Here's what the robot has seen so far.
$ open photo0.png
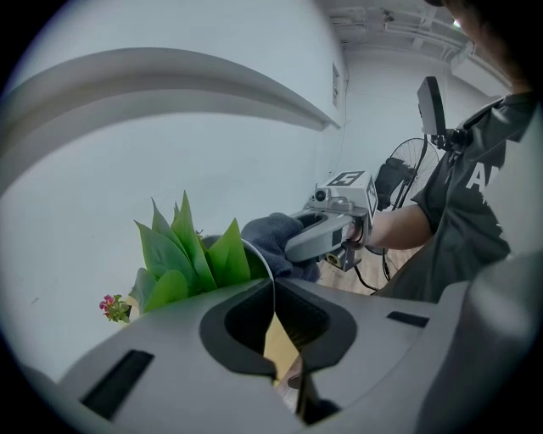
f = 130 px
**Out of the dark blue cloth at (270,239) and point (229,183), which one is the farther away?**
The farther one is point (229,183).

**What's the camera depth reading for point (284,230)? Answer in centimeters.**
It's roughly 13.5 cm from the lens.

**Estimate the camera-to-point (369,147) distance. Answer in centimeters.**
The camera is 158.6 cm from point (369,147).

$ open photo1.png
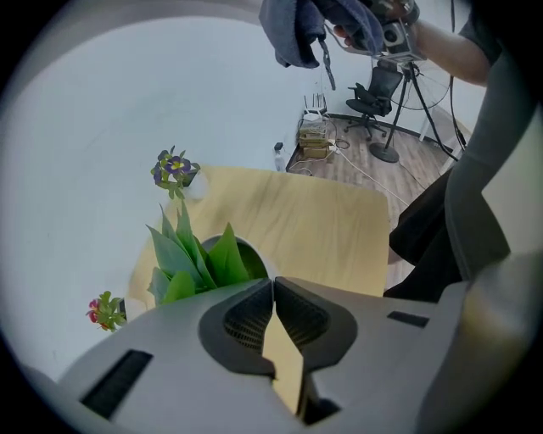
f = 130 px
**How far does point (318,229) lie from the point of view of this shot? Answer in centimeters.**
Depth: 24.5 cm.

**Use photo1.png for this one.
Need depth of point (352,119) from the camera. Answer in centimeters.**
About 158.1 cm from the camera.

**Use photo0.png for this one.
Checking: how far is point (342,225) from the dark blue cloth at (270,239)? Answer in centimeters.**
Roughly 8.9 cm in a straight line.

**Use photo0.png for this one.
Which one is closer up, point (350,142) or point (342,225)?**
Point (342,225) is in front.

